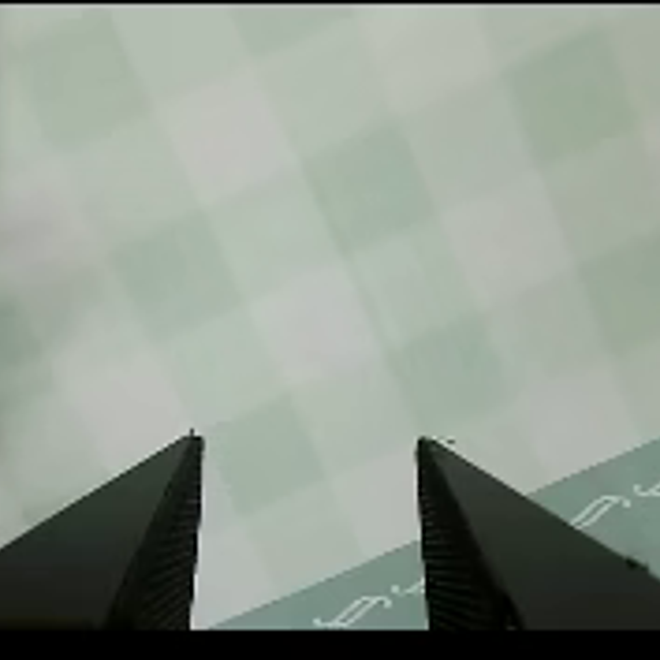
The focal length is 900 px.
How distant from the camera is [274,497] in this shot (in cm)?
35.5

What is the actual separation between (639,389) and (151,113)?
21.2cm

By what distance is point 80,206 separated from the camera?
0.328m

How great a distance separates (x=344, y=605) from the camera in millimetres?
366

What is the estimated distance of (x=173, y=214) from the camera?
1.080ft

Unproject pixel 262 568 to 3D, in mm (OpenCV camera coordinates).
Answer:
(-27, 97, 362)

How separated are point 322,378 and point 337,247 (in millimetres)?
51

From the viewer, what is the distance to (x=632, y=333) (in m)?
0.343

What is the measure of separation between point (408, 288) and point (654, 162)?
0.101m

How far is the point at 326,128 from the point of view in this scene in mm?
324

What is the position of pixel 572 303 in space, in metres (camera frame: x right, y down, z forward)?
(0.092, -0.010, 0.340)

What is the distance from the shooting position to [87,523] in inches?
3.57

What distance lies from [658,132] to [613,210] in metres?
0.032

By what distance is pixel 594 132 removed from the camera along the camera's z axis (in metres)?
0.326

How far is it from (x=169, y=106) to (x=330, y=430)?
0.445 ft

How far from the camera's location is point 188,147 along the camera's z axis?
324 mm

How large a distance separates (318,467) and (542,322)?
4.06 inches

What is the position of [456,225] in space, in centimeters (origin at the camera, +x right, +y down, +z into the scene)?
(4.7, -3.9, 33.2)
